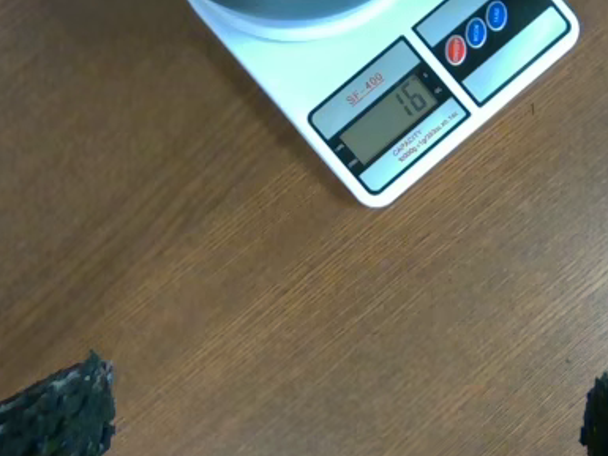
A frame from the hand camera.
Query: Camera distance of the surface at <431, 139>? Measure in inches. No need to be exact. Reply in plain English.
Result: Its depth is about 10 inches.
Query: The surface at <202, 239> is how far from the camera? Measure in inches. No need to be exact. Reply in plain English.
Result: About 12 inches from the camera.
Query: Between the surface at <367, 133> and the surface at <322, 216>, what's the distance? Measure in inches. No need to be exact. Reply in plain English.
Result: approx 2 inches
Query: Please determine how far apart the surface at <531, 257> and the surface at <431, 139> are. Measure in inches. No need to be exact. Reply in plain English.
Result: Roughly 3 inches in a straight line.
